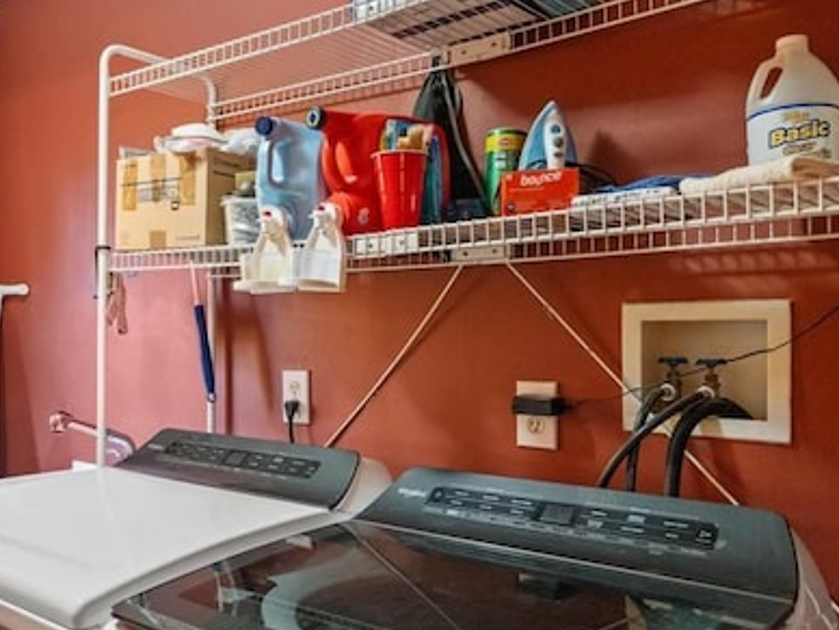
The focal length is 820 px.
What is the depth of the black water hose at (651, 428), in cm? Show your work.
Endpoints: (595, 482), (706, 389)
True span: about 21.1 cm
Span in pixels = sqrt((706 - 595)^2 + (482 - 389)^2) = 145 px
Distance from the camera = focal length * true span / span in pixels = 820 * 21.1 / 145 = 119.3 cm
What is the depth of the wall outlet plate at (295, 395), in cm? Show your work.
Endpoints: (296, 368), (297, 424)
True span: about 12.6 cm
Span in pixels = sqrt((297 - 296)^2 + (424 - 368)^2) = 56 px
Distance from the camera = focal length * true span / span in pixels = 820 * 12.6 / 56 = 184.5 cm
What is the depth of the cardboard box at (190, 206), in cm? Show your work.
Endpoints: (115, 167), (251, 167)
True span: about 27.9 cm
Span in pixels = 251 - 115 = 136 px
Distance from the camera = focal length * true span / span in pixels = 820 * 27.9 / 136 = 168.2 cm
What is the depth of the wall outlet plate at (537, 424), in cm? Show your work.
Endpoints: (536, 380), (536, 449)
True span: about 12.2 cm
Span in pixels = 449 - 380 = 69 px
Distance from the camera = focal length * true span / span in pixels = 820 * 12.2 / 69 = 145.0 cm
